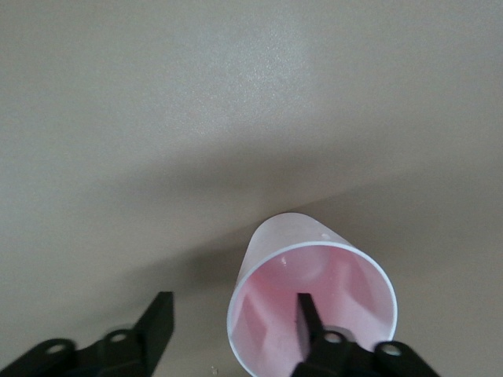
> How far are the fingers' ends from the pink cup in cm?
Roughly 6.9 cm.
